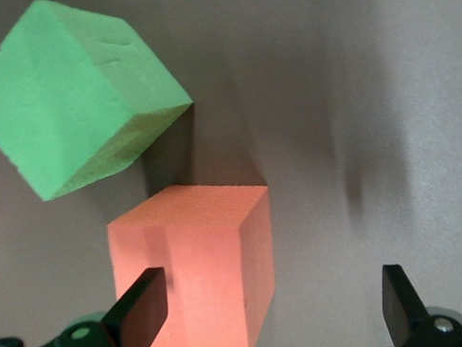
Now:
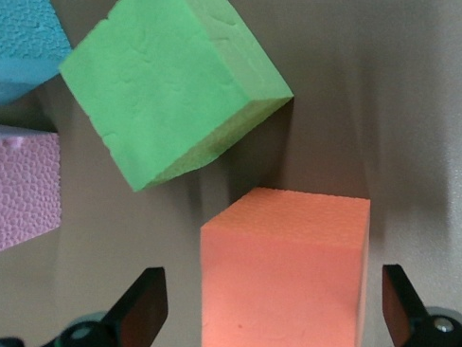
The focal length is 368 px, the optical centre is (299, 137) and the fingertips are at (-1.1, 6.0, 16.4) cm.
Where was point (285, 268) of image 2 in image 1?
[180, 250]
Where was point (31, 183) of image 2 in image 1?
out of view
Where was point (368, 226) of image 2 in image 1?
[265, 208]
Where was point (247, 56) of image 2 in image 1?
[140, 72]
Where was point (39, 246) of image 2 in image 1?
out of view
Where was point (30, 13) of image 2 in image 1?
out of view
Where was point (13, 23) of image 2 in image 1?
out of view
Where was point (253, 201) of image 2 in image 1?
[162, 198]
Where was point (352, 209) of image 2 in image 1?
[248, 195]
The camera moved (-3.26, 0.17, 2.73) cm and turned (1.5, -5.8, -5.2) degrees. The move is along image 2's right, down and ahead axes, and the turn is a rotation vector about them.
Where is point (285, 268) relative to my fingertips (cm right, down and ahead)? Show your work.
Match in image 1: (180, 250)
Lens distortion: small
Without the rotation = (180, 250) rotated by (-1.5, 5.8, 5.2) degrees = (209, 248)
Shift in x = 209 - 285 = -76 px
Pixels from centre = 209 - 299 = -90 px
Depth = (focal length × move right - pixels from centre × move ahead) / shift = (368 × (-3.26) - (-90) × 2.73) / (-76) = (-1199.68 - (-245.7)) / (-76) = -953.98 / (-76) = 12.6 cm
Right of the camera = (x - centre x) × depth / focal length = (285 - 299) × 12.6 / 368 = -0.5 cm
Down from the camera = (y - centre y) × depth / focal length = (268 - 137) × 12.6 / 368 = 4.5 cm
From the fingertips = (right, down, depth) - fingertips = (-0.5, 4.5, 12.6) - (-1.1, 6.0, 16.4) = (0.6, -1.5, -3.8) cm
Between the fingers? no
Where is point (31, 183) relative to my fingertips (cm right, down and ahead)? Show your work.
Match in image 1: out of view, so can't triangulate
Estimated depth ≈ 20.2 cm
Right of the camera ≈ -14.9 cm
Down from the camera ≈ 2.6 cm
From the fingertips = (right, down, depth) - fingertips = (-14.9, 2.6, 20.2) - (-1.1, 6.0, 16.4) = (-13.8, -3.4, 3.8) cm
Between the fingers? no
